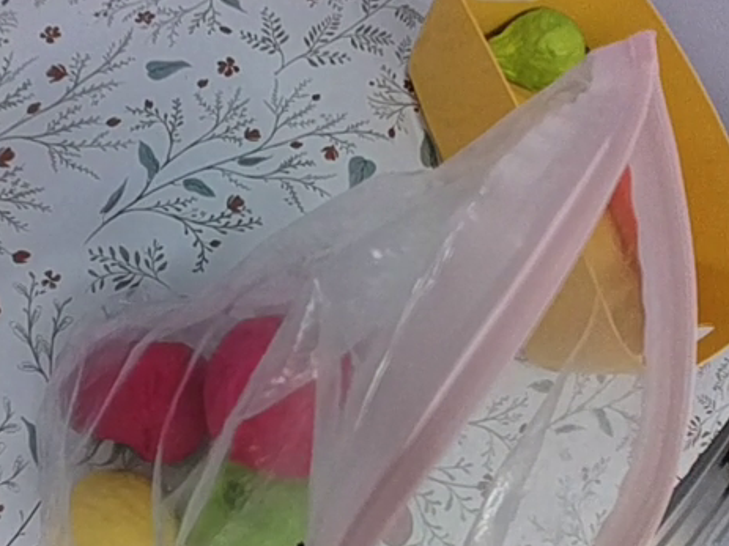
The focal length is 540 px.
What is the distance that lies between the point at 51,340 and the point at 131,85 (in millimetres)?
185

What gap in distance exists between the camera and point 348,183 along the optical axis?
36.8cm

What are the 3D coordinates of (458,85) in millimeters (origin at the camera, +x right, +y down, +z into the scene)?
(63, -121, 331)

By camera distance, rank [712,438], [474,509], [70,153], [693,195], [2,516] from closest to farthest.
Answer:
1. [2,516]
2. [70,153]
3. [474,509]
4. [693,195]
5. [712,438]

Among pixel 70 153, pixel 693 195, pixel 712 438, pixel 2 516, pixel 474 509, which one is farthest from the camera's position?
pixel 712 438

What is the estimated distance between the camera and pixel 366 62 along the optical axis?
402 millimetres

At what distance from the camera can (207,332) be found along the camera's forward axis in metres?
0.29

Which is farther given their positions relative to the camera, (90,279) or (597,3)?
(597,3)

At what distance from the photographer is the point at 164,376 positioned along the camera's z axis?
25.6cm

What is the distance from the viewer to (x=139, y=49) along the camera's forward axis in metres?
0.35

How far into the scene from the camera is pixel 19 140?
0.30 meters

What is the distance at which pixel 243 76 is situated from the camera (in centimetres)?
36.6

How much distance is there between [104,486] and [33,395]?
0.274 ft

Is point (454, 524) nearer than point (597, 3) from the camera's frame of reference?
Yes

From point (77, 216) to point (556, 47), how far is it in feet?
1.23

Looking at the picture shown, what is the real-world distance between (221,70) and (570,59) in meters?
0.27

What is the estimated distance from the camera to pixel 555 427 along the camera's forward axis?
1.198 ft

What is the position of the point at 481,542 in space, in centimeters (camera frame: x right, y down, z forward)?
(8.4, 18.4, 33.4)

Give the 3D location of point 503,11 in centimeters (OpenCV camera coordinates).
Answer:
(11.8, -21.6, 40.2)

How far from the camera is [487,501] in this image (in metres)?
0.34

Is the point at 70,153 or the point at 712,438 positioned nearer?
the point at 70,153

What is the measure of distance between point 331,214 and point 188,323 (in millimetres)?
116

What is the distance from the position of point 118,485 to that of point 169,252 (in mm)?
146
